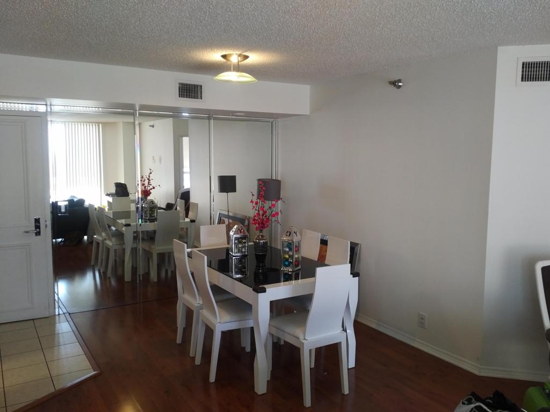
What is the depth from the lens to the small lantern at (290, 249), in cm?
358.3
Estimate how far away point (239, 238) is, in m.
4.025
